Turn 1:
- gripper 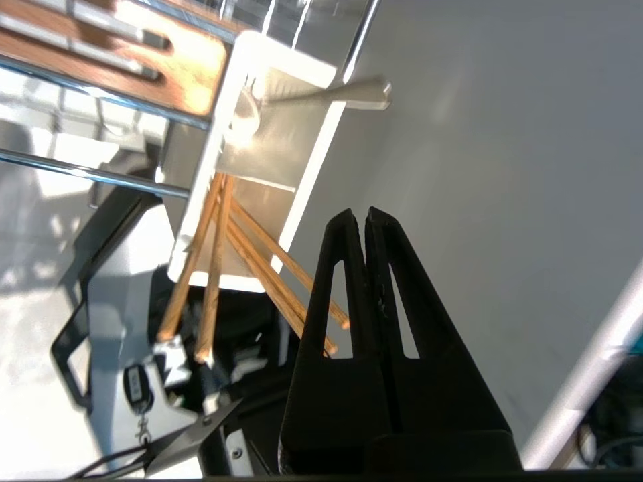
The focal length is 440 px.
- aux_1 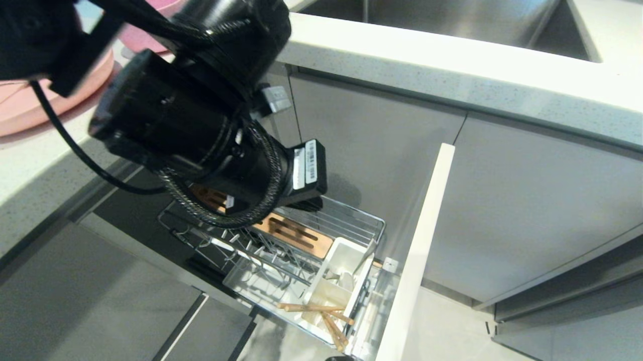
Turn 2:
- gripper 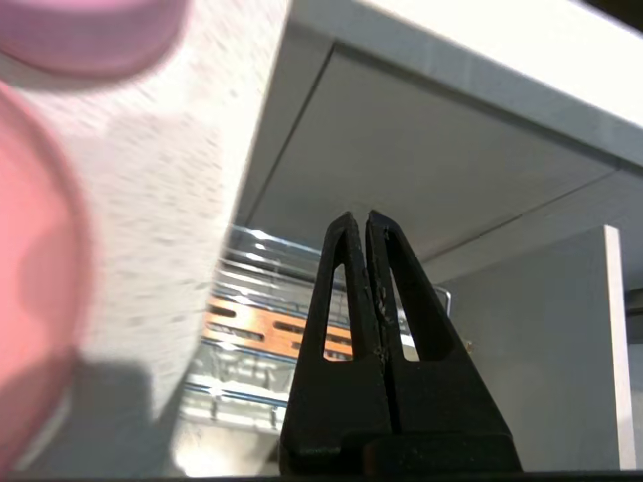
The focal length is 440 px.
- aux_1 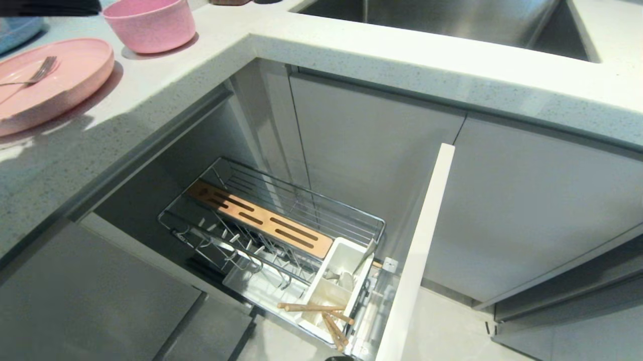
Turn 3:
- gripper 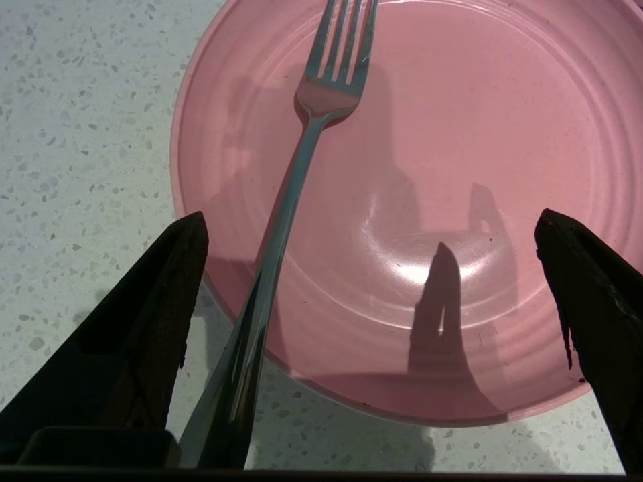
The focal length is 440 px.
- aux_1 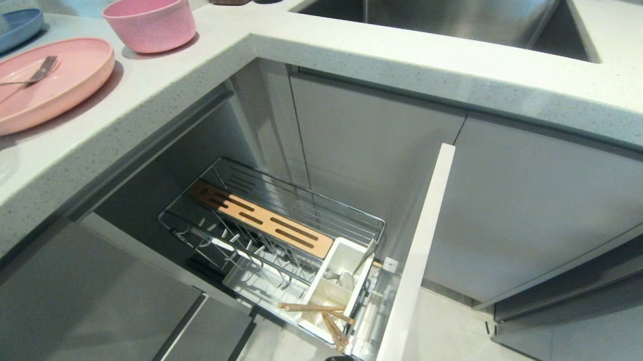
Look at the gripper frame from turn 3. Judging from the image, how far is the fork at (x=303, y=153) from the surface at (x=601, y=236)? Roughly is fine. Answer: about 12 centimeters
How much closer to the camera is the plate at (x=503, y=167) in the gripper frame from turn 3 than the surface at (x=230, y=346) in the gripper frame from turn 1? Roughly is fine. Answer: 61 centimeters
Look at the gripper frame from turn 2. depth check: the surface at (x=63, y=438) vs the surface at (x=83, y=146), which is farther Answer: the surface at (x=83, y=146)
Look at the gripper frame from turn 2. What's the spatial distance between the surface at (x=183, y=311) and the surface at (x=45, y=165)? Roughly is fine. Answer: about 9 centimeters
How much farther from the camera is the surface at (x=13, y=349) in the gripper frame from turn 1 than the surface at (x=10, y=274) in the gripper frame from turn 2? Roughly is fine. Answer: 68 centimeters
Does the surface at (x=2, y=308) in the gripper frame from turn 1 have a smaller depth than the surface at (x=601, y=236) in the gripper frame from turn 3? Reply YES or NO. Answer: NO
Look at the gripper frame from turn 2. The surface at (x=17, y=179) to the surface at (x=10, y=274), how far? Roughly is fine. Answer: about 4 centimeters
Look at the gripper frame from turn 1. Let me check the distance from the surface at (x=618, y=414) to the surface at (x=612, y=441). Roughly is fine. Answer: about 3 centimeters
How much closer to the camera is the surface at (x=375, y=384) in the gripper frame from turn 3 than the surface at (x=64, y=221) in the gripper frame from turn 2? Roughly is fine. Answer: 4 centimeters
